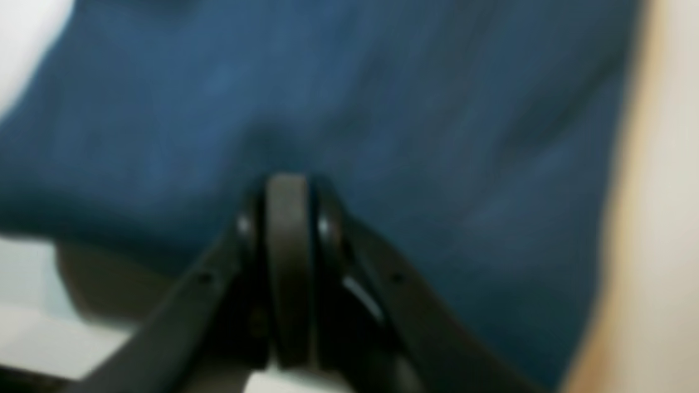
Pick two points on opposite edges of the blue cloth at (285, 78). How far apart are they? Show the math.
Real span ≈ 20.4 cm
Edge pixels: (70, 17), (608, 170)
Span in pixels = √((608 − 70)² + (170 − 17)²) = 559 px
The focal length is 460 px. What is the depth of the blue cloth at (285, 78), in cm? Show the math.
Distance from the camera = focal length × real span / span in pixels = 460 × 20.4 / 559 = 16.8 cm
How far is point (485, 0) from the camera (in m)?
0.168
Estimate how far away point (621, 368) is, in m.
0.162
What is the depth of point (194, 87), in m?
0.162
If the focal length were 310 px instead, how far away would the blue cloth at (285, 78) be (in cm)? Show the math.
Distance from the camera = focal length × real span / span in pixels = 310 × 20.4 / 559 = 11.3 cm
